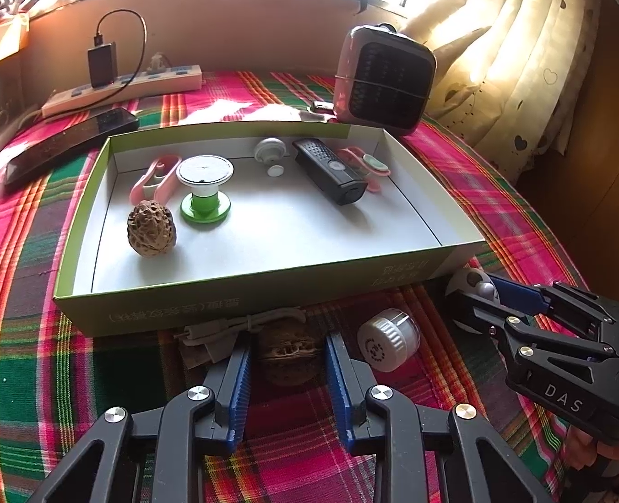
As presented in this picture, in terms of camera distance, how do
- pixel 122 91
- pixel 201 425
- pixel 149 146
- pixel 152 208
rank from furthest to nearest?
1. pixel 122 91
2. pixel 149 146
3. pixel 152 208
4. pixel 201 425

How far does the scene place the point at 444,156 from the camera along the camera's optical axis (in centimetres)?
34.1

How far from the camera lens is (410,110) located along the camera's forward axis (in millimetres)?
297

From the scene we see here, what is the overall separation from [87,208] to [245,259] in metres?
0.098

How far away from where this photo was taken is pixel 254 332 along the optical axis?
12.1cm

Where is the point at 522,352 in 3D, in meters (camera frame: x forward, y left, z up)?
(0.090, -0.093, -0.041)

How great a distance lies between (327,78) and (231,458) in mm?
598

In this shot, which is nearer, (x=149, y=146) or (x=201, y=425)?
(x=201, y=425)

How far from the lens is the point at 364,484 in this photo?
0.090m

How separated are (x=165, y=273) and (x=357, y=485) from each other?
0.141 metres

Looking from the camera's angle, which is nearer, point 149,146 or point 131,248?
point 131,248

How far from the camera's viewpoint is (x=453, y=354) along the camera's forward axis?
14.4 cm

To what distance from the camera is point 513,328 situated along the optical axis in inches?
4.21

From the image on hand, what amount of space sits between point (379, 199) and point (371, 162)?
30 millimetres

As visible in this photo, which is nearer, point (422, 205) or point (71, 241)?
point (71, 241)

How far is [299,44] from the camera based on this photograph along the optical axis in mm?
452

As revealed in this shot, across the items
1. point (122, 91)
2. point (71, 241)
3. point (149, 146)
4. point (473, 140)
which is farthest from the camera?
point (473, 140)

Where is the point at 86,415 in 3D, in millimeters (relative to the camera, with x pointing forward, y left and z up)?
(80, 98, -72)

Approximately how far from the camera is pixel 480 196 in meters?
0.289

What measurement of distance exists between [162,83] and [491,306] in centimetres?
43.6

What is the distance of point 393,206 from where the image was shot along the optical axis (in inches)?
8.65

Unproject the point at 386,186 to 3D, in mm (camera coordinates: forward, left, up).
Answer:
(235, -67, 56)

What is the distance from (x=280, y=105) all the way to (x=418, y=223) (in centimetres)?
23.5
